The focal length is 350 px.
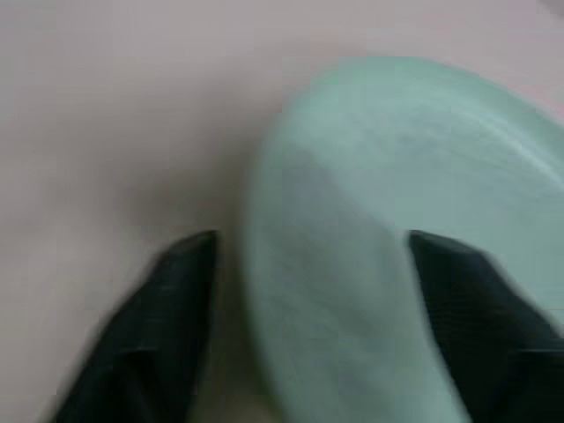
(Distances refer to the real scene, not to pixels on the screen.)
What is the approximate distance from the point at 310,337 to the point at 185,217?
0.160 ft

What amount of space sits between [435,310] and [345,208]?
0.04 meters

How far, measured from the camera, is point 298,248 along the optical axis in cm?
10.7

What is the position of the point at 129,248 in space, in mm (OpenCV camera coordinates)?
(-40, 10, 93)

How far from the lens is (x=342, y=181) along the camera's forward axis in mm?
126

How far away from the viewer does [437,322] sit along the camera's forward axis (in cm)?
8.7

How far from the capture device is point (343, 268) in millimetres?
109

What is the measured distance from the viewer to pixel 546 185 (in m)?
0.17

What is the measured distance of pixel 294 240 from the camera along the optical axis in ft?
0.35

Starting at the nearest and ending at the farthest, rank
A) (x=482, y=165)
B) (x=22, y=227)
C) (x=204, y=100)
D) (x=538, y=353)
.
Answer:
(x=538, y=353) → (x=22, y=227) → (x=204, y=100) → (x=482, y=165)

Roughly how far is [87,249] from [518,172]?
180mm

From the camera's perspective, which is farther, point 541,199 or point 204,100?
point 541,199

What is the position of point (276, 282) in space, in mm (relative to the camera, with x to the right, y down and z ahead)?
(-2, 20, 100)

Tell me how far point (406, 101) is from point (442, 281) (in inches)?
3.79

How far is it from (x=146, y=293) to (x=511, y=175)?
0.17m

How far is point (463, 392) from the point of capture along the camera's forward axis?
75mm

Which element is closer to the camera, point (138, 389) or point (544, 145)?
point (138, 389)

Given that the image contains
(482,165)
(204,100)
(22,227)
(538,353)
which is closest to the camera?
(538,353)

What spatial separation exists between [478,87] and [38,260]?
20.0 cm

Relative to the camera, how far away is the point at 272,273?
0.10 m

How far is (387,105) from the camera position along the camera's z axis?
0.489 feet

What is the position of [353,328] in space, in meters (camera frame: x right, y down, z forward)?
(0.021, 0.033, 0.100)

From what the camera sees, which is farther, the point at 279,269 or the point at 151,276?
the point at 279,269
